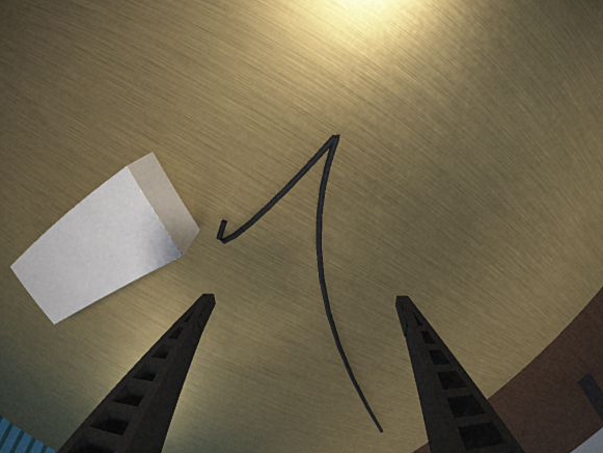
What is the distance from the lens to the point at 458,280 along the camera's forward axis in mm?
218

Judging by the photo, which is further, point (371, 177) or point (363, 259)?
point (363, 259)

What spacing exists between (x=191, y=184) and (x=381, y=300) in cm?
14.9

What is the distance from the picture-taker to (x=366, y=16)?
0.151 metres

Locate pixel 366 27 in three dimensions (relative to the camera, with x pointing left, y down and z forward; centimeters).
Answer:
(-3.3, -10.7, 15.4)

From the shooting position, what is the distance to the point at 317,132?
0.588 ft

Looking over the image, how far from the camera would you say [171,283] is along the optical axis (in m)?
0.223

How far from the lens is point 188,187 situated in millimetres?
194

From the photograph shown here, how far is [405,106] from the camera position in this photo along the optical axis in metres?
0.171

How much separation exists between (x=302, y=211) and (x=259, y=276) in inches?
2.16

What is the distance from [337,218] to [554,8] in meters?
0.203

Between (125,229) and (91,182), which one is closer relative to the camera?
(125,229)

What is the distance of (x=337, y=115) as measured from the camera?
0.574ft

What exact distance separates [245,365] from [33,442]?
0.541 m

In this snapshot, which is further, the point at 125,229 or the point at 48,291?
the point at 48,291

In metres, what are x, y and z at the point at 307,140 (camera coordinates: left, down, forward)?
(-0.003, -0.048, 0.181)

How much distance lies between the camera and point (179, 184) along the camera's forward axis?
193mm

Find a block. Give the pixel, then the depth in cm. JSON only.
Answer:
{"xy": [107, 240], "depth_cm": 17.1}
